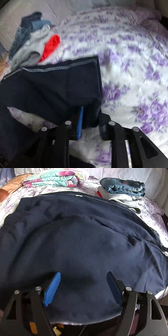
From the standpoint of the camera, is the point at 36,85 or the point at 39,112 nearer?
the point at 39,112

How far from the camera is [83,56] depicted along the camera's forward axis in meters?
0.206

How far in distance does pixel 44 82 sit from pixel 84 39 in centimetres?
22.9

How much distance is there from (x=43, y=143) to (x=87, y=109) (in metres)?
0.079

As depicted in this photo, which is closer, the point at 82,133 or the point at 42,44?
the point at 82,133

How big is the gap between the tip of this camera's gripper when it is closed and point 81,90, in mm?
37

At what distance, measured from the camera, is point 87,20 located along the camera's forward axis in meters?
0.405

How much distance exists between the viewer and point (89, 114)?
0.338 ft

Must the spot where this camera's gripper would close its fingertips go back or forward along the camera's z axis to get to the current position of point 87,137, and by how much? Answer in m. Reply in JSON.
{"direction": "back", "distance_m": 0.035}

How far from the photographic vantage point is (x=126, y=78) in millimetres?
131

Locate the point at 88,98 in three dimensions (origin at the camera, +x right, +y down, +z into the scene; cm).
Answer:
(0.6, 2.2, 12.4)

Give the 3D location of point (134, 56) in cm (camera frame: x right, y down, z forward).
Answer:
(12.4, -7.1, 16.1)

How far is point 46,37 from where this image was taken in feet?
0.815

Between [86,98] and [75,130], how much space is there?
6.1 cm

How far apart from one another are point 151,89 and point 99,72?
4.09 inches

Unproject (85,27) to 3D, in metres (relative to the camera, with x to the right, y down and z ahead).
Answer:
(0.001, -0.341, 0.391)

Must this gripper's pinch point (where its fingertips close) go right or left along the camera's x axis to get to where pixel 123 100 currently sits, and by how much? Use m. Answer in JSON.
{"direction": "right", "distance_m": 0.049}

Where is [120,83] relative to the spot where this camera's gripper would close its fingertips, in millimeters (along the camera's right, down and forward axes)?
(52, -44, 2)

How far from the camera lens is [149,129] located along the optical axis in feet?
0.227

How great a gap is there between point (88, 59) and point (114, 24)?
0.356 m

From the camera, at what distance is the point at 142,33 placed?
24.0 cm

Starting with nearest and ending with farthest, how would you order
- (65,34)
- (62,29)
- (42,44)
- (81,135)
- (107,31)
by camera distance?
(81,135) < (42,44) < (107,31) < (65,34) < (62,29)

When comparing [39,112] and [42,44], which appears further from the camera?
[42,44]

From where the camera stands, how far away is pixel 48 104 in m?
0.134

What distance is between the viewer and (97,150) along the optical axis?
0.251 ft

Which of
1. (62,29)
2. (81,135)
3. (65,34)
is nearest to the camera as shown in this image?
(81,135)

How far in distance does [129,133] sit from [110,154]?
4.3 cm
